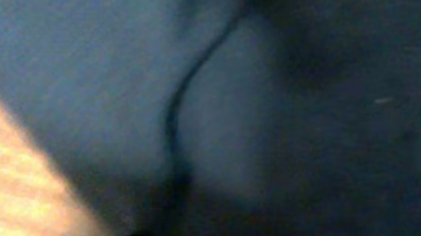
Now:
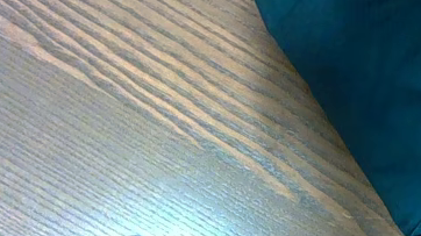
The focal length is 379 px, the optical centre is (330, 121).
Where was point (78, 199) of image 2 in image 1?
out of view
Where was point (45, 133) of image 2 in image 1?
out of view
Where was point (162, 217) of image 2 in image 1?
out of view
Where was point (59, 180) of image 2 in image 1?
out of view
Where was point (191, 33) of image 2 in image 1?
out of view
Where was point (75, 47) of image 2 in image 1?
out of view
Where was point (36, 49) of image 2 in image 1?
out of view
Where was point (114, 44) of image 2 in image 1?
out of view
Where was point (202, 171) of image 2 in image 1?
out of view
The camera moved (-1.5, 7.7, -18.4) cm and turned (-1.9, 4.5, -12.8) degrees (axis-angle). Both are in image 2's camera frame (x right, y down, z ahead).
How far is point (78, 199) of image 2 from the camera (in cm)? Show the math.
In image 1: out of view, so can't triangulate
Depth ≈ 24.3 cm
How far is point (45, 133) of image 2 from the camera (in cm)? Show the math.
In image 1: out of view, so can't triangulate
Depth ≈ 24.4 cm
